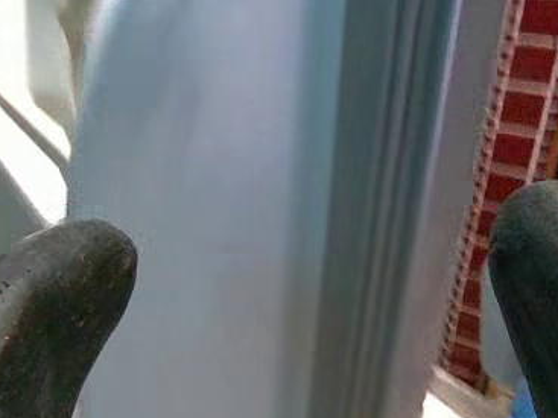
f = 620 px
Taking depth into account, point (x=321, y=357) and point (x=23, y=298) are 12.4 cm apart.
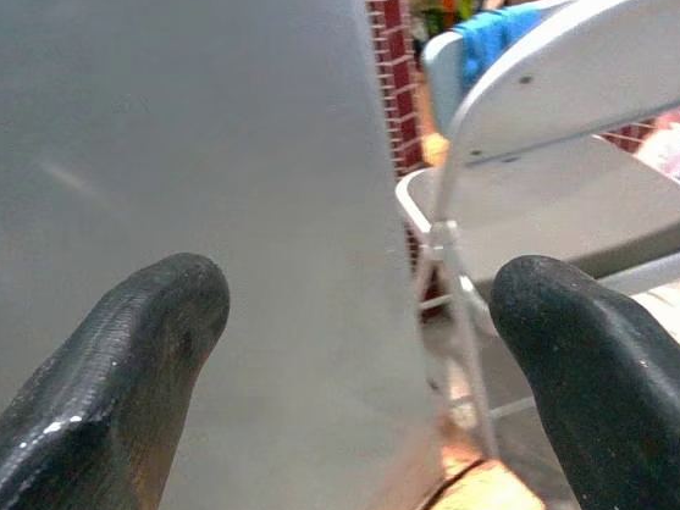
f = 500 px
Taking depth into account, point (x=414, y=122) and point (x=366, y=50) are 57.7 cm apart.
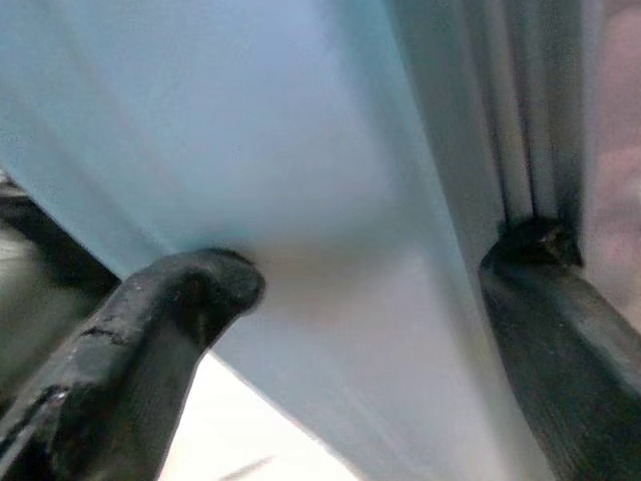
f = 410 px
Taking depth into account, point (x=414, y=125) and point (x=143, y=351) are 5.7 cm apart.
